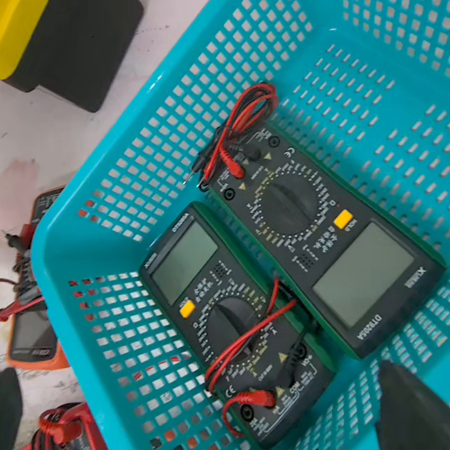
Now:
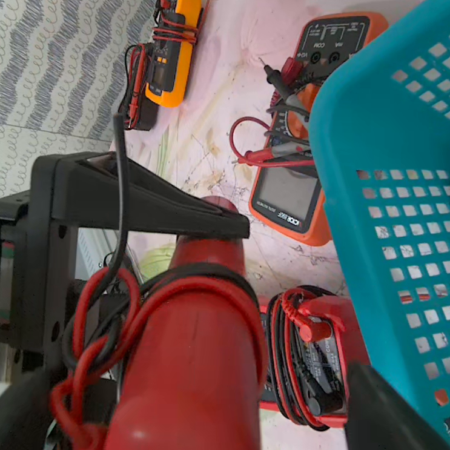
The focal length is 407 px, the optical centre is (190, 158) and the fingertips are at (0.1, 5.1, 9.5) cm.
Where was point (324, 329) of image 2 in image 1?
[76, 428]
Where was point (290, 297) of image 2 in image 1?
[47, 417]
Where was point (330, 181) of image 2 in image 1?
[48, 294]
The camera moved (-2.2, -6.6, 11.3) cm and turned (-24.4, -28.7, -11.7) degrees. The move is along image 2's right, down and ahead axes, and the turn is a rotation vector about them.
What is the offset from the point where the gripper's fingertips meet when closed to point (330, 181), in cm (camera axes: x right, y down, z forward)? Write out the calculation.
Match in image 1: (48, 294)
Lens distortion: small, but non-square pixels can throw off triangulation
Estimated depth ~ 22.7 cm
Right of the camera = (x - centre x) * depth / focal length = (330 - 190) * 22.7 / 407 = 7.8 cm
Down from the camera = (y - centre y) * depth / focal length = (181 - 158) * 22.7 / 407 = 1.3 cm
From the fingertips = (right, down, depth) - fingertips = (7.8, 1.3, 22.7) - (0.1, 5.1, 9.5) = (7.7, -3.8, 13.2) cm
If I closed now, would that point be between the fingertips? no
